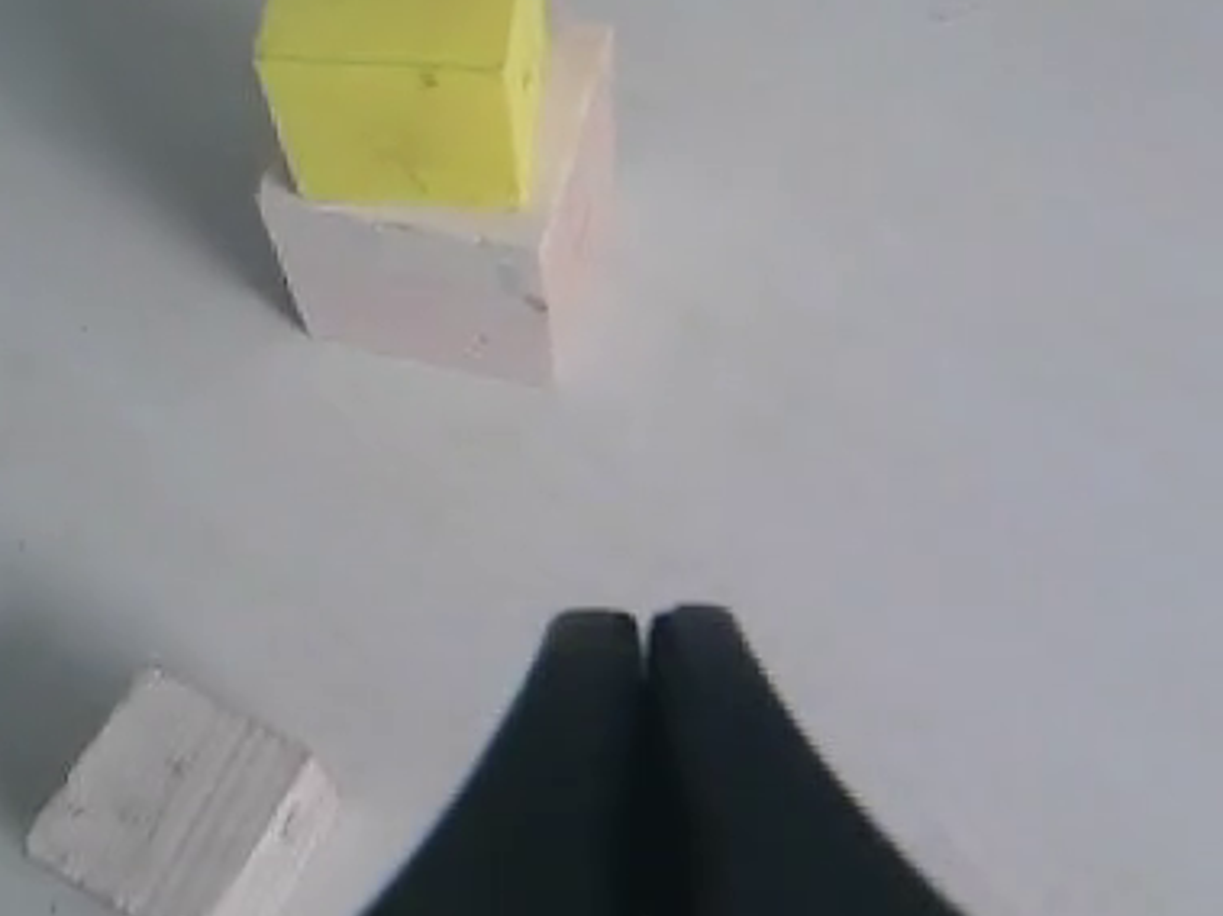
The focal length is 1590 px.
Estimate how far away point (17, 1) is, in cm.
57.0
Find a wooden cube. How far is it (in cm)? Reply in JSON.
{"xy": [440, 285], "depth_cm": 45.4}
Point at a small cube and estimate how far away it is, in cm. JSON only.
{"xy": [188, 817], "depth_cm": 37.9}
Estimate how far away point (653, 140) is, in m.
0.532
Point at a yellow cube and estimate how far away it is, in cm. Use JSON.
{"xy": [404, 40], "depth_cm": 38.0}
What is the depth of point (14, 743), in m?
0.439
